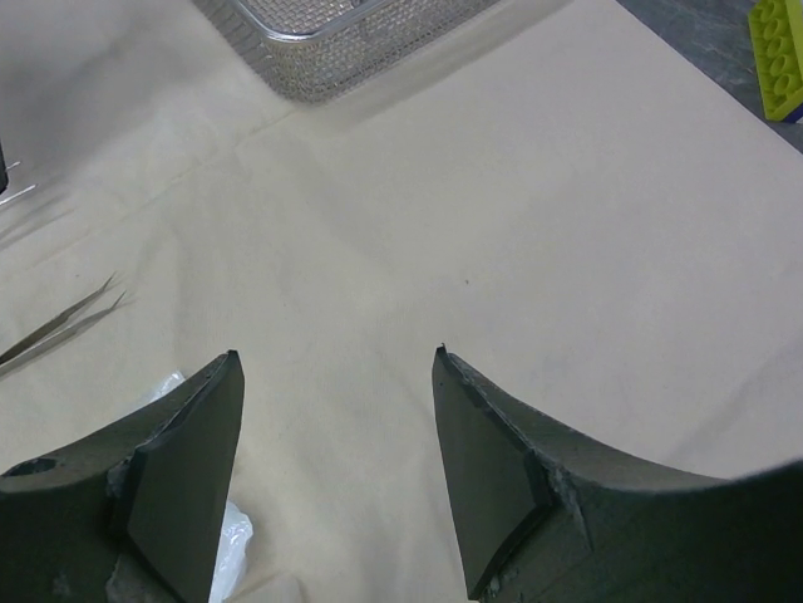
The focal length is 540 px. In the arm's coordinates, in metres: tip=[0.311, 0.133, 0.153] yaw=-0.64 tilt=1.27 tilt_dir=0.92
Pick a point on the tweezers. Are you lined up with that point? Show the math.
Tweezers: at (50, 333)
Spot straight below the gripper: (331, 438)
Error right in the image ~ -0.155 m
Error up in the image ~ 0.056 m
Image right, in the arm's axes = (cos(yaw), sin(yaw)) = (cos(-0.64), sin(-0.64)) = (0.802, -0.597)
Image up, in the arm's axes = (-sin(yaw), cos(yaw)) = (0.597, 0.802)
Move = error right * image right + error up * image up = -0.155 * (0.802, -0.597) + 0.056 * (0.597, 0.802) = (-0.091, 0.137) m
Target = tip + move = (0.311, 0.133) + (-0.091, 0.137) = (0.220, 0.270) m
Distance to move = sqrt((-0.091)**2 + 0.137**2) = 0.164 m
Lined up (within 0.02 m)? 0.164 >= 0.02, so no
